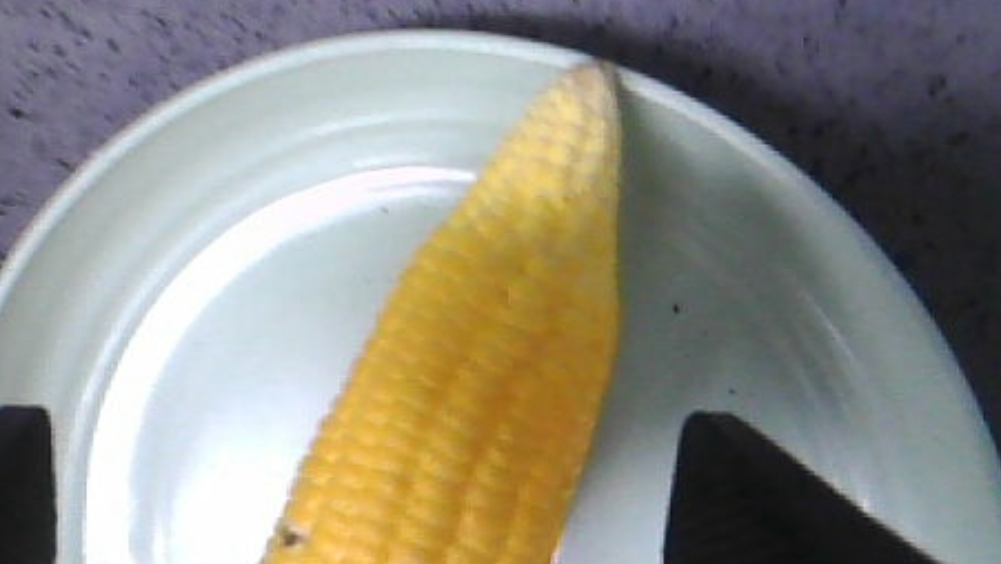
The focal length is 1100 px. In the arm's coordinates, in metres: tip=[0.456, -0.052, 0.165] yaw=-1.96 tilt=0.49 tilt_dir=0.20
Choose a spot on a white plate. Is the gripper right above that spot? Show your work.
White plate: at (185, 305)
Going straight down, the gripper lands at: (470, 416)
Gap right in the picture ~ -0.068 m
Gap up in the picture ~ 0.014 m
Picture right, in the arm's axes = (cos(yaw), sin(yaw)) = (cos(-1.96), sin(-1.96)) = (-0.379, -0.925)
Picture up, in the arm's axes = (-sin(yaw), cos(yaw)) = (0.925, -0.379)
Move = gap right * picture right + gap up * picture up = -0.068 * (-0.379, -0.925) + 0.014 * (0.925, -0.379) = (0.039, 0.058) m
New position = tip + move = (0.456, -0.052) + (0.039, 0.058) = (0.495, 0.006) m
Length of the move = sqrt(0.039**2 + 0.058**2) = 0.070 m
Lined up (within 0.02 m)? 0.070 >= 0.02, so no
